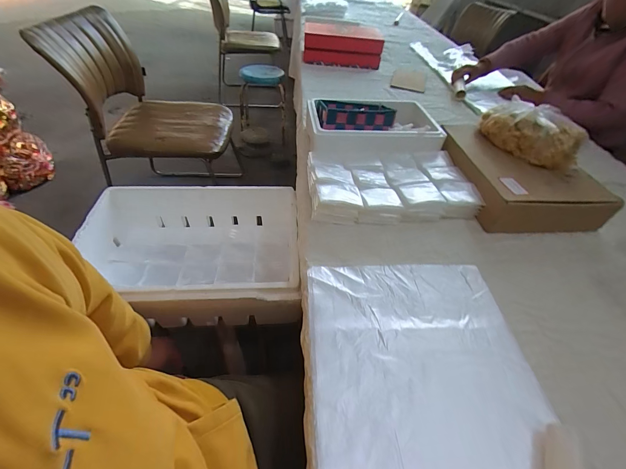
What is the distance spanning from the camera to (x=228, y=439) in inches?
13.60

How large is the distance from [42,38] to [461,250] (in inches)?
49.62

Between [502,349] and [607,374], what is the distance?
14.1 centimetres

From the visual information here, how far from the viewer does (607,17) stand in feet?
2.880

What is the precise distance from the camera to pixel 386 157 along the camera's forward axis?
0.708m

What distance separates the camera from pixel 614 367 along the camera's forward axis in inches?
16.67

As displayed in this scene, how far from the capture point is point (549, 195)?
0.557m

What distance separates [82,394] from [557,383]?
1.745 ft

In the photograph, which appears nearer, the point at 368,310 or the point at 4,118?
the point at 368,310

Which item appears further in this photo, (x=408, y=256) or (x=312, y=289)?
(x=408, y=256)

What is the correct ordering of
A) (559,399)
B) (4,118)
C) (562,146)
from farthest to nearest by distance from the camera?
(4,118) → (562,146) → (559,399)

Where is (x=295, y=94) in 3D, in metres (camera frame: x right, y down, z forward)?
(-0.122, -0.950, 2.021)

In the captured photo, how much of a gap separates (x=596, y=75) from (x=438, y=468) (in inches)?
46.32

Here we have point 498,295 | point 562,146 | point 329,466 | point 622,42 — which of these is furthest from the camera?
point 622,42

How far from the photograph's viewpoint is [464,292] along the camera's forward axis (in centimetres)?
48.9

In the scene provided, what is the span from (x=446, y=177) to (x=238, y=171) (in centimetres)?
120.3

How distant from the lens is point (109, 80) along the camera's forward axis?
1120 millimetres

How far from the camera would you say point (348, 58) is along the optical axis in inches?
46.38

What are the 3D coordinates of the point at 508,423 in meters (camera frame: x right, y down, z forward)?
(0.238, 0.230, 0.362)

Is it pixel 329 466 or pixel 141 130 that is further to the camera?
pixel 141 130

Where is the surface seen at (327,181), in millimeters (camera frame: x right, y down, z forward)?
(30, -108, 604)

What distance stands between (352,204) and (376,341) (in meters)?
0.255

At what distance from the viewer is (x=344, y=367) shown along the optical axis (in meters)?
0.398
